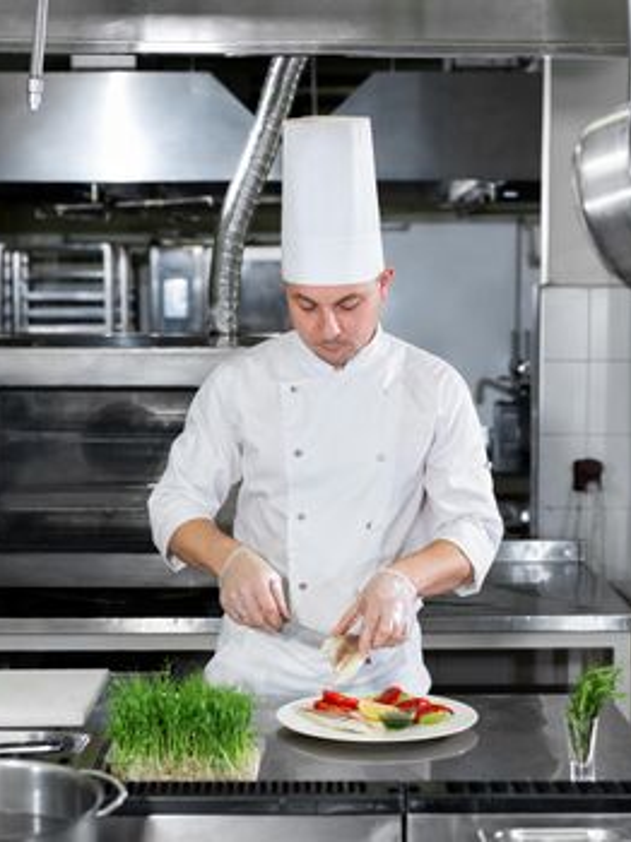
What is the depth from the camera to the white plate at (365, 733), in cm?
199.8
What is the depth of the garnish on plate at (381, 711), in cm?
204.1
